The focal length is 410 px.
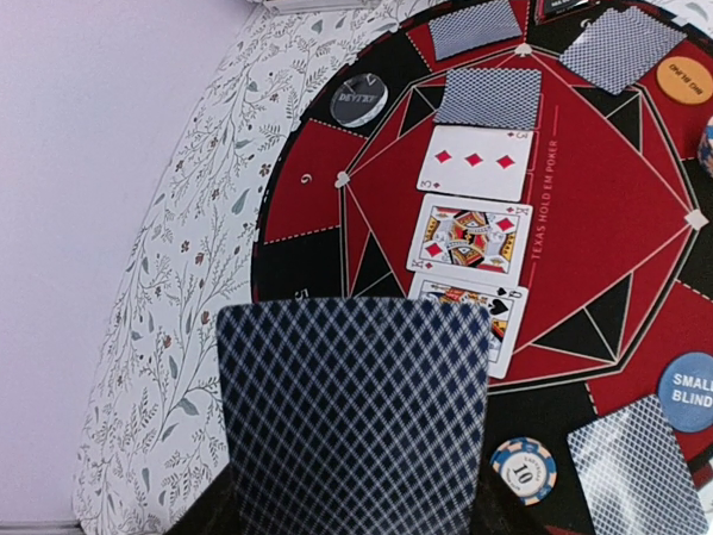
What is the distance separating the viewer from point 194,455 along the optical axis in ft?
1.21

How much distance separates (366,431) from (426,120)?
0.31 metres

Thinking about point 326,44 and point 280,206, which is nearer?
point 280,206

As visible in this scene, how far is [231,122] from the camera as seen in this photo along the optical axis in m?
0.49

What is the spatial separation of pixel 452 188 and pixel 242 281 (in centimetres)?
22.3

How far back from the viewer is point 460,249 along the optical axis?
28.1cm

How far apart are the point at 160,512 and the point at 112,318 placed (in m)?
0.29

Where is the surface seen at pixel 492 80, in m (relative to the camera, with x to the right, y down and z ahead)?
(0.114, -0.157, 0.305)

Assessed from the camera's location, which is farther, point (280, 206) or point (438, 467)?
point (280, 206)

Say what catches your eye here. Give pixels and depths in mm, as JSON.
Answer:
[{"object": "face-down playing card", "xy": [355, 428], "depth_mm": 71}]

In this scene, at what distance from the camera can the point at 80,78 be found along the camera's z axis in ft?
1.34

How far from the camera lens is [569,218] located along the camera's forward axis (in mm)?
249

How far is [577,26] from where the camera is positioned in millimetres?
278

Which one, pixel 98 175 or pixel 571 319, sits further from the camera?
pixel 98 175

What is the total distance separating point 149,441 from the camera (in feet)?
1.35

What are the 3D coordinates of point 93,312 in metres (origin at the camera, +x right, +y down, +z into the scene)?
(-0.385, 0.066, 0.508)

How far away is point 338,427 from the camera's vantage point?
7.1cm

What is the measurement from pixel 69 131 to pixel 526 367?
57.0 centimetres
